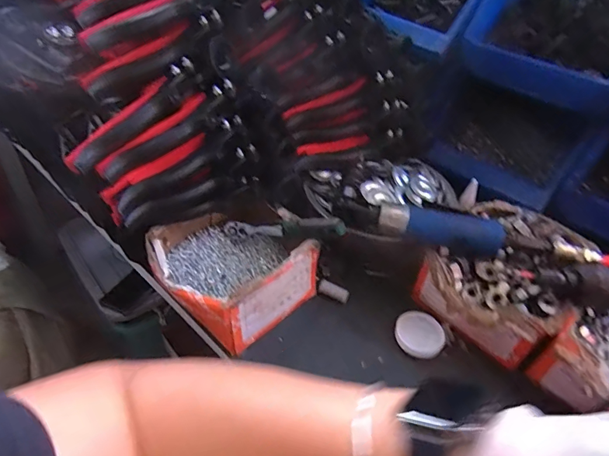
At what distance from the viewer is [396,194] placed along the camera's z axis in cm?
50.0

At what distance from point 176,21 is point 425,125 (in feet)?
1.039

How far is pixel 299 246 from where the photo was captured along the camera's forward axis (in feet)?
1.459

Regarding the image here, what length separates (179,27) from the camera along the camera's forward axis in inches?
17.46

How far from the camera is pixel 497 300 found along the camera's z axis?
0.434 metres

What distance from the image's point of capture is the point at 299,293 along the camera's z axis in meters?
0.467

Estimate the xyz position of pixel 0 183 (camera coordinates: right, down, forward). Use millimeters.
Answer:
(-815, -118, 1120)

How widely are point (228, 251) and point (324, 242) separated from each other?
0.411 ft

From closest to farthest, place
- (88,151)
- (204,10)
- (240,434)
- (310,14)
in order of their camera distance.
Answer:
(240,434) → (88,151) → (204,10) → (310,14)

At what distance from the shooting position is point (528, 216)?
0.501 metres

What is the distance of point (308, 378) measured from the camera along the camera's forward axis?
256mm

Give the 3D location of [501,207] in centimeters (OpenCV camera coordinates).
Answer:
(23.2, -2.4, 52.1)

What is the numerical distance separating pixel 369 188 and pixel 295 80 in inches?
6.12

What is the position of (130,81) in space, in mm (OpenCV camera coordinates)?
(-177, -149, 431)

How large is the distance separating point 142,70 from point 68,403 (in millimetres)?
327

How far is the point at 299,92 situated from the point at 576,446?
0.439 m

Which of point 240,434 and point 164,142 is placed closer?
point 240,434

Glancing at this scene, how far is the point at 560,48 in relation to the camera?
53.6 centimetres

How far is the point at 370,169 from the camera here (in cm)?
53.3

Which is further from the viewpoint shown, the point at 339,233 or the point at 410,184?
the point at 410,184

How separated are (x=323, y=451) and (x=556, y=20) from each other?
22.30 inches

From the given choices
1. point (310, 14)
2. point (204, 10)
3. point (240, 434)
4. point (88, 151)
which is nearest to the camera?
point (240, 434)
